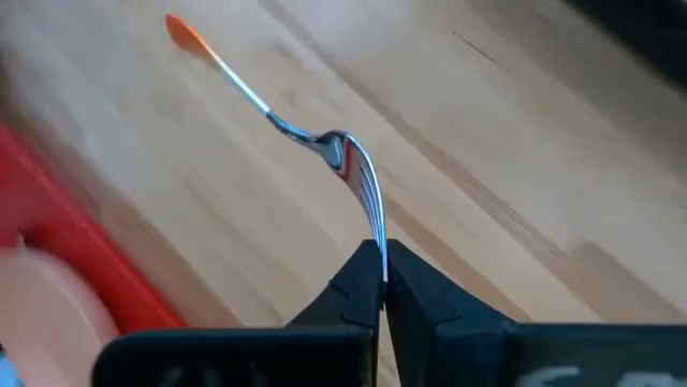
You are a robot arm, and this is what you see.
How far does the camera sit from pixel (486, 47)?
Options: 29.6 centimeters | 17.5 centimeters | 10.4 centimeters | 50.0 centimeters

17.5 centimeters

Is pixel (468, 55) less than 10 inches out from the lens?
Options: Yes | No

Yes

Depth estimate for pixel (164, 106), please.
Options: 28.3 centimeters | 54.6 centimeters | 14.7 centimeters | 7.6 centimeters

28.3 centimeters

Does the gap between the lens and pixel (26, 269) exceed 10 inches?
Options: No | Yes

Yes

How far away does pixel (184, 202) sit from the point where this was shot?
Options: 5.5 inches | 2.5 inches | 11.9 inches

11.9 inches

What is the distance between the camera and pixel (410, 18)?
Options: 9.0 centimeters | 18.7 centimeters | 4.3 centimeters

18.7 centimeters

